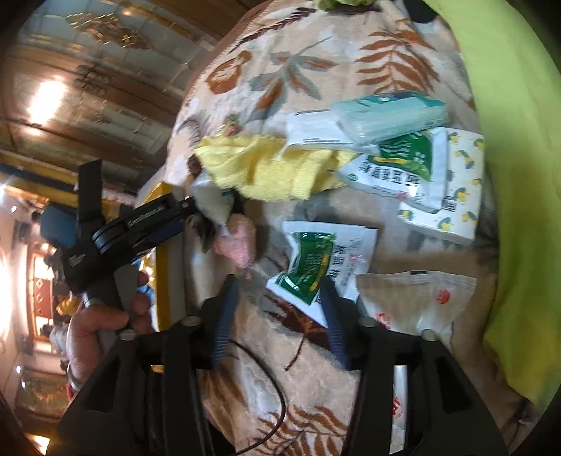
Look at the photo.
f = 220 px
pixel x=275, y=386 to pixel x=425, y=210 depth separation ... 7 cm.
nearer of pixel x=175, y=111 and pixel x=193, y=341 ... Pixel x=193, y=341.
distant one of pixel x=250, y=225, pixel x=194, y=355 ... Pixel x=250, y=225.
pixel x=425, y=210 distance from pixel x=214, y=325 ... 12 cm.
